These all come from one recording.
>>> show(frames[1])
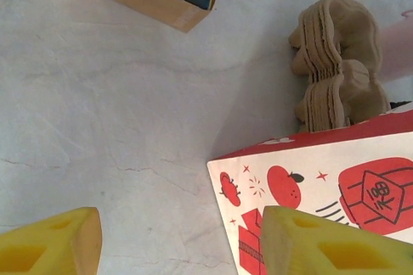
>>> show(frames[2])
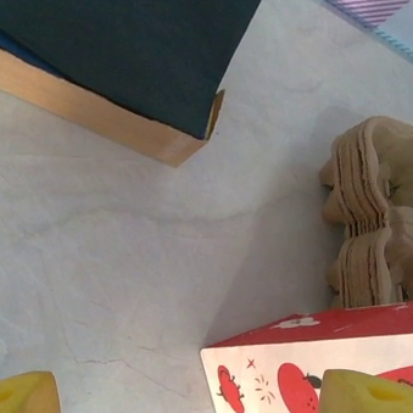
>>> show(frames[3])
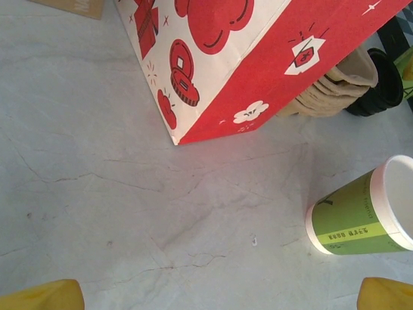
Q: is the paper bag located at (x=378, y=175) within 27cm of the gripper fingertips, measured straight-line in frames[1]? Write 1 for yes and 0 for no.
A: 1
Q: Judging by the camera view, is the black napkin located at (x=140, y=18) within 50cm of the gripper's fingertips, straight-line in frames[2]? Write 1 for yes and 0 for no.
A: 1
